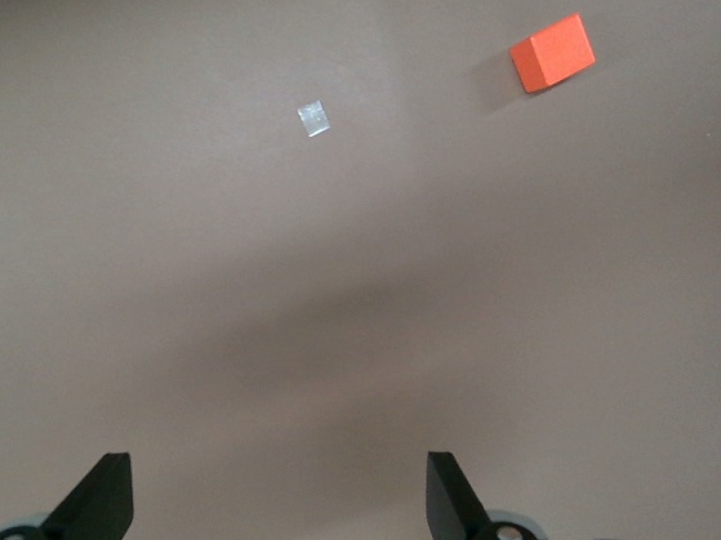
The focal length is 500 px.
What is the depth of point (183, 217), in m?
0.530
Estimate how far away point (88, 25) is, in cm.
48.8
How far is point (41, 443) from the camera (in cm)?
57.8
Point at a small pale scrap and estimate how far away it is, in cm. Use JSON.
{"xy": [312, 114], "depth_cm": 51.3}
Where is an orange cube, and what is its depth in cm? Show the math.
Position in the image: (556, 53)
Opposite edges: (541, 31), (565, 78)
Apparent span = sqrt((565 - 541)^2 + (78 - 31)^2) = 53 px
Real span ≈ 4.9 cm
Distance = focal length * real span / apparent span = 500 * 4.9 / 53 = 46.2 cm
